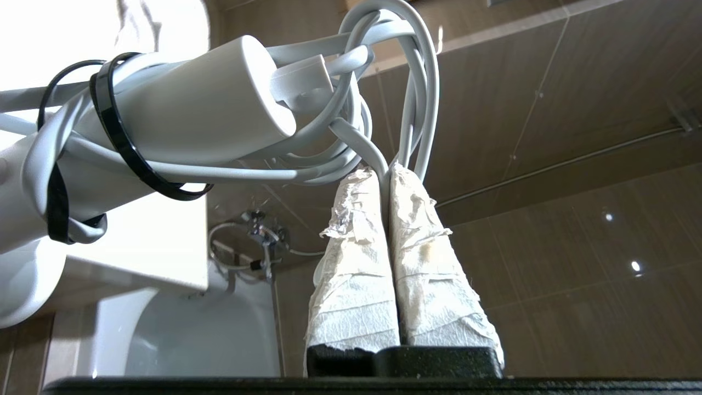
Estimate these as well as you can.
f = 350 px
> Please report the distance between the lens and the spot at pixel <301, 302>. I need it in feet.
4.2 ft.
